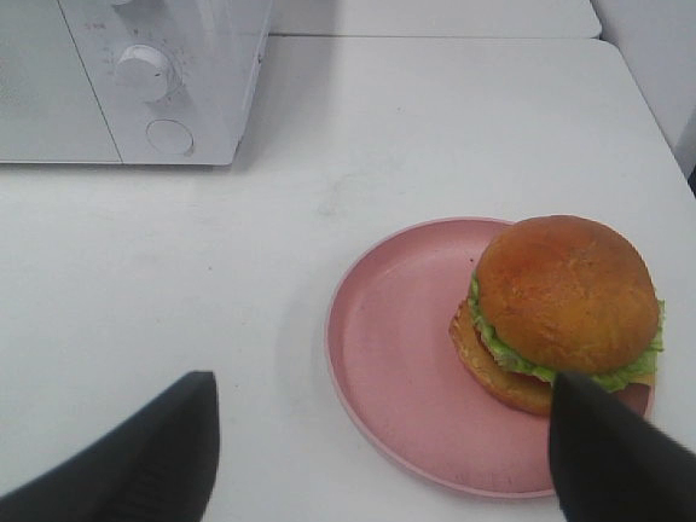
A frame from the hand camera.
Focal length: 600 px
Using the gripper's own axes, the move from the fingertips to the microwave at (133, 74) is 17.3 cm left, 3.8 cm up and 35.4 cm forward.
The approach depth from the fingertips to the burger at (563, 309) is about 17.9 cm.
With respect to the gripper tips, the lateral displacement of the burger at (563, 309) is 9.5 cm right.
